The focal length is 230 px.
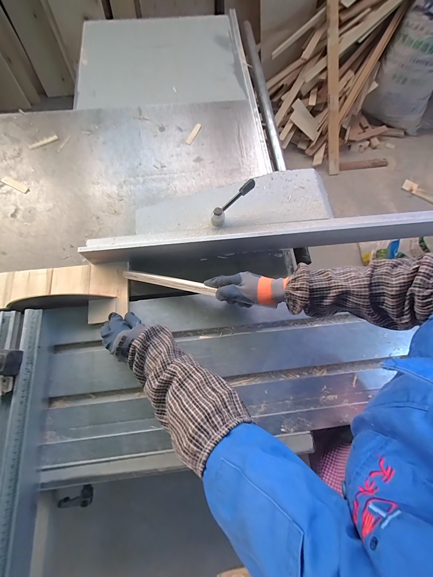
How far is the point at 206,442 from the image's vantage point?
0.28m

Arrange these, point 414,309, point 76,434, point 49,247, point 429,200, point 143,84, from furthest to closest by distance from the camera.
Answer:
point 429,200 → point 143,84 → point 49,247 → point 76,434 → point 414,309

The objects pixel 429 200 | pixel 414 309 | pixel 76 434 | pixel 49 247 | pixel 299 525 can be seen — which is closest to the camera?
pixel 299 525

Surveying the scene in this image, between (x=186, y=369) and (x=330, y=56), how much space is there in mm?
2023

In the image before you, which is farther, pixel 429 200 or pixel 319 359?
pixel 429 200

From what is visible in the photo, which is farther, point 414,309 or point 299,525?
point 414,309

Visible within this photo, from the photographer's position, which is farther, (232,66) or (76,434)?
(232,66)

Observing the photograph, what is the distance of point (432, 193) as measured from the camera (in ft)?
5.30

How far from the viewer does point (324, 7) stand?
134.4 cm

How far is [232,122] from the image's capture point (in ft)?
2.38

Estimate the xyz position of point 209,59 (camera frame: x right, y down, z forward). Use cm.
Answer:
(-2.5, -80.3, 80.9)

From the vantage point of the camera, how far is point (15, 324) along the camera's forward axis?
0.47 meters

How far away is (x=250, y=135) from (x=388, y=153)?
62.66 inches

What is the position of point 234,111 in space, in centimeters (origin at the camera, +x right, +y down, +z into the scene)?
(5.9, -56.9, 74.3)

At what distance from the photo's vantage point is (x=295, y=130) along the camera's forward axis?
1.59 meters

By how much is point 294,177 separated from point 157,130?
1.472ft

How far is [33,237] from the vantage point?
600 mm

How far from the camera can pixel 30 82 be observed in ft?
5.62

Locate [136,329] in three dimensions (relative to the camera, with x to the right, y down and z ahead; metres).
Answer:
(-0.164, 0.084, 0.475)

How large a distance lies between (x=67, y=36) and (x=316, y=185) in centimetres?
198.1

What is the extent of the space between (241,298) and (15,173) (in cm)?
74.3

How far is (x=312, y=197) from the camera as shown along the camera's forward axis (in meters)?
0.58

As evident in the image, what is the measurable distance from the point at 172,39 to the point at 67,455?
4.295 ft
